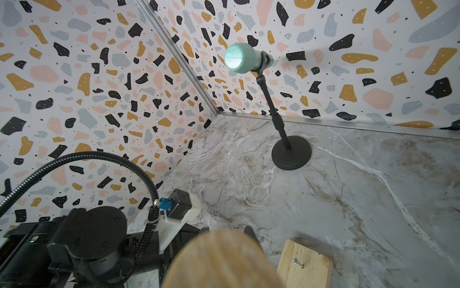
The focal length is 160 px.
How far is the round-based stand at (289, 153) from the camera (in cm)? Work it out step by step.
True size ~ 11.3 cm
Edges: (273, 161), (309, 145)
Size in pixels = sqrt((309 - 273)**2 + (161 - 145)**2) = 39 px
Distance = focal length * true size / size in pixels = 160 * 11.3 / 39 = 46.4 cm
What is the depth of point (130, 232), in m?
0.66
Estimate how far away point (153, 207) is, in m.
0.23
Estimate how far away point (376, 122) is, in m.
0.44
